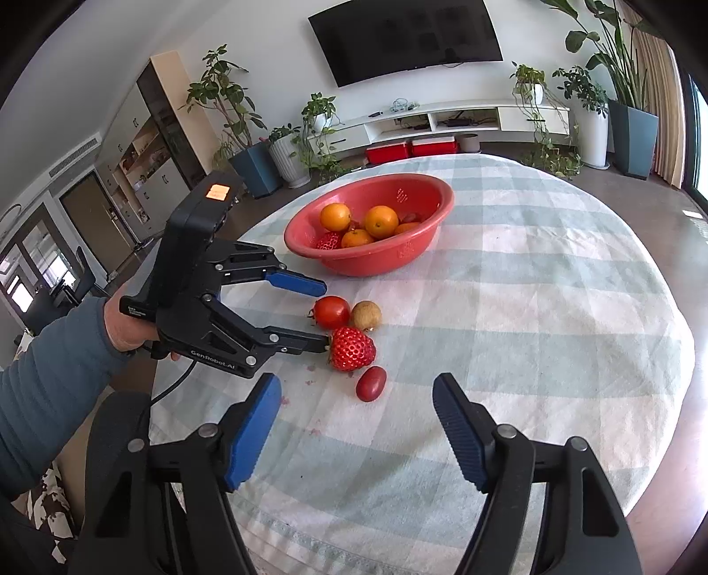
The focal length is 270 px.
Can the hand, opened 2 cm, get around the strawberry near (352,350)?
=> Nope
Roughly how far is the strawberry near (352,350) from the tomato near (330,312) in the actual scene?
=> About 5.0 cm
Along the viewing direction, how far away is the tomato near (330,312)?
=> About 23.6 cm
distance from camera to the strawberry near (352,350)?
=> About 20.0 cm
